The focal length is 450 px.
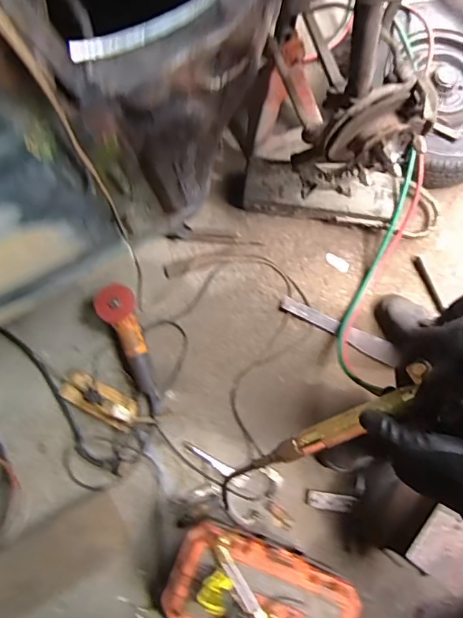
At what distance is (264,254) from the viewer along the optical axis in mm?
1289

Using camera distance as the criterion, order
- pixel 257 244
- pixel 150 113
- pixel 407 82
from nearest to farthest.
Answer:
pixel 150 113 < pixel 407 82 < pixel 257 244

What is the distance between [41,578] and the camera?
1056mm

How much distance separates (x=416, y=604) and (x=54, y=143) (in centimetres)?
128.7

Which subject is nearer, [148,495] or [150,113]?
[150,113]

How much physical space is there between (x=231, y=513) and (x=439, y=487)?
0.843 meters

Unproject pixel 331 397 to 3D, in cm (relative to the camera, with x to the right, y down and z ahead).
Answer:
(26.7, 23.6, 121.1)

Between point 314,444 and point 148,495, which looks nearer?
point 314,444

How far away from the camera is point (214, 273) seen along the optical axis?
1.279 metres

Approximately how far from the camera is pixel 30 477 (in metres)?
1.203

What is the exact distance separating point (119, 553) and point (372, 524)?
0.632m

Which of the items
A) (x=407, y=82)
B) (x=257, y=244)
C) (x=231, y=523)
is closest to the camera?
(x=407, y=82)

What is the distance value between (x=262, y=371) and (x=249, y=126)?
0.714 m

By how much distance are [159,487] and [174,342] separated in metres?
0.375

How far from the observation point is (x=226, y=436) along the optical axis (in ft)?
3.889

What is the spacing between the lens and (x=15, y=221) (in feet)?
1.383

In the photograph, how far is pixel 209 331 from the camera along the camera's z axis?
1.260 meters

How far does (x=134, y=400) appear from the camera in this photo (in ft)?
3.900

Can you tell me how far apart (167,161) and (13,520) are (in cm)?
108.4

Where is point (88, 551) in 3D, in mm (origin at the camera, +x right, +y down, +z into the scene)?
(-345, 585, 1096)

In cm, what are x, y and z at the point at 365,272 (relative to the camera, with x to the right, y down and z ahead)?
(38.5, -10.4, 130.8)

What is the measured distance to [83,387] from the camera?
1.169 m

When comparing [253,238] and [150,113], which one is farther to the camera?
[253,238]
